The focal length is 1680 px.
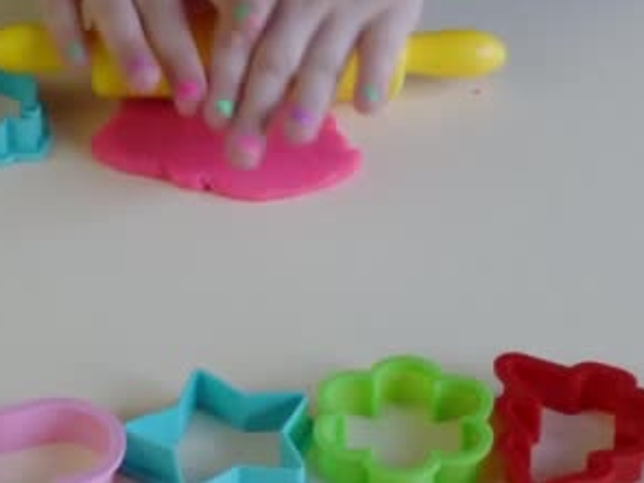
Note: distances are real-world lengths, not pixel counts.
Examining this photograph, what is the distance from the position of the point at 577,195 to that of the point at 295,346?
0.14 m

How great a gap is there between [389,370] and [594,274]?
9 centimetres

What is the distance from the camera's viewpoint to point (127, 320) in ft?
1.80

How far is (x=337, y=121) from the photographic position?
65cm

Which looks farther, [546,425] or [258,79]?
[258,79]

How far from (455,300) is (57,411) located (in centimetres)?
14

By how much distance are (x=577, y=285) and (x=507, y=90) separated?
13 cm

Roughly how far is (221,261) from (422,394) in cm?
9

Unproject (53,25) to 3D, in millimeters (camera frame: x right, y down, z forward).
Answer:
(-103, -83, 642)

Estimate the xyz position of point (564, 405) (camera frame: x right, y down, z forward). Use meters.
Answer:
(0.08, 0.05, 0.52)

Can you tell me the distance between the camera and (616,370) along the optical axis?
1.71ft

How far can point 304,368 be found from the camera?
1.75 ft

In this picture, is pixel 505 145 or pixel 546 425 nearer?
pixel 546 425

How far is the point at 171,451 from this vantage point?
19.2 inches

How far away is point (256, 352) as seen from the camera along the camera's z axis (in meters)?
0.54

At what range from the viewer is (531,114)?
659 mm

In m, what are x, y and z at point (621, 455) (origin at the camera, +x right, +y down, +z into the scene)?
(0.09, 0.06, 0.50)

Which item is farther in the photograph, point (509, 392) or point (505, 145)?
point (505, 145)

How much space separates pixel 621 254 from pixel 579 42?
15cm

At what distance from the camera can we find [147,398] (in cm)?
52

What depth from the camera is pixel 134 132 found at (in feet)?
2.07
